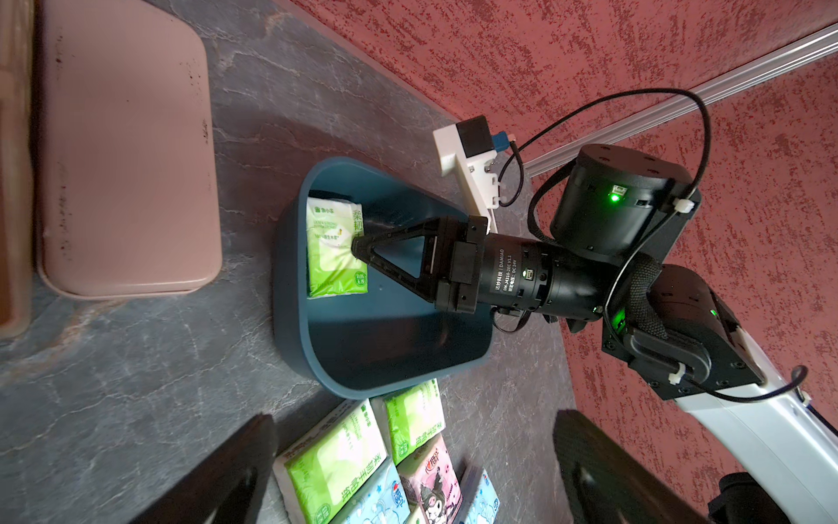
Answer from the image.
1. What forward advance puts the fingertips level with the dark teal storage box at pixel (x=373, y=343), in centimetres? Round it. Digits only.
16
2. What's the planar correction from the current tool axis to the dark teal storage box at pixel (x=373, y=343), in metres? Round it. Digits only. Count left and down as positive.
(0.04, 0.11)
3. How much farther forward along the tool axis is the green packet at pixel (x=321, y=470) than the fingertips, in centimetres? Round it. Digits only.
6
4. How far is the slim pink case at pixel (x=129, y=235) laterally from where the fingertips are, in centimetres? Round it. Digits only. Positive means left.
15
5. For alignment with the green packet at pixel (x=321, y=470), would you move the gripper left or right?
left
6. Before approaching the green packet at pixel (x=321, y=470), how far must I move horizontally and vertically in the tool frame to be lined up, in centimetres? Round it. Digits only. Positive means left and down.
(6, 12)
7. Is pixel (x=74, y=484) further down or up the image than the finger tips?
down
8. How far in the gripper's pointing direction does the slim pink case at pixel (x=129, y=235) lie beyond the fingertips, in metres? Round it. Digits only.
0.08
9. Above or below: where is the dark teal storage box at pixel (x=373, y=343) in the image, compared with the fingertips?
above
